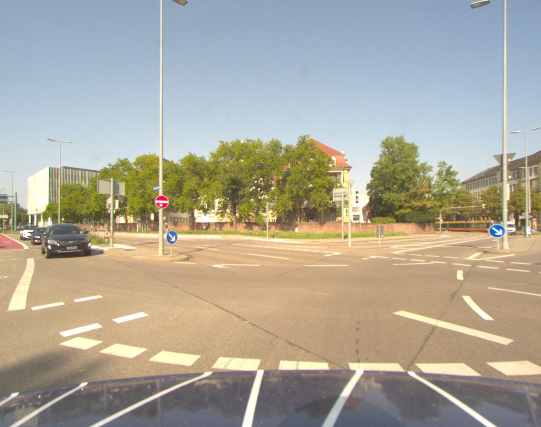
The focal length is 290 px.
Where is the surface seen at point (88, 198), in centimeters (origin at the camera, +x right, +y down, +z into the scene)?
(-4724, -380, 7461)

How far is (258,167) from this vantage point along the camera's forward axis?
197 feet

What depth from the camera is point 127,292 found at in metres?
6.98

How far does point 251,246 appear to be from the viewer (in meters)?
19.8

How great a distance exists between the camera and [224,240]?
83.9 feet

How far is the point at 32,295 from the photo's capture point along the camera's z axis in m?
7.03

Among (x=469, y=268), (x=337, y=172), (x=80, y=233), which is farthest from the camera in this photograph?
(x=337, y=172)

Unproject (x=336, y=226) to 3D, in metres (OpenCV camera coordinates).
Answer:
(12.52, 2.51, 56.98)

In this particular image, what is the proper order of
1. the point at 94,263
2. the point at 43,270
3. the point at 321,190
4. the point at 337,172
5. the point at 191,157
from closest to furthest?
the point at 43,270
the point at 94,263
the point at 321,190
the point at 191,157
the point at 337,172

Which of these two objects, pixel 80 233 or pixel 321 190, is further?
pixel 321 190

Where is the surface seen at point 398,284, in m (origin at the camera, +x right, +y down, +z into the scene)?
(3.26, 1.81, 7.54)

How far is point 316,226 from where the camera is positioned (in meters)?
57.4

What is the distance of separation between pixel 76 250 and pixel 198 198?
45.2m

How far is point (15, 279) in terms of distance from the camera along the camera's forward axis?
9.10m

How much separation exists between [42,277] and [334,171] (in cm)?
6297

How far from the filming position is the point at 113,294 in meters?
6.91

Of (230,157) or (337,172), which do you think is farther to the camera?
(337,172)

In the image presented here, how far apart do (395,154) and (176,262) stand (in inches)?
2669

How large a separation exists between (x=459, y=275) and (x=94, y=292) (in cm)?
994

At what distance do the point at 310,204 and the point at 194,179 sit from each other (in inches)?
1040

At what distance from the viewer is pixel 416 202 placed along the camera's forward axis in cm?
6079

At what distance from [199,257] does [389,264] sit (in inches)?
323

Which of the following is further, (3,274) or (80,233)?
(80,233)
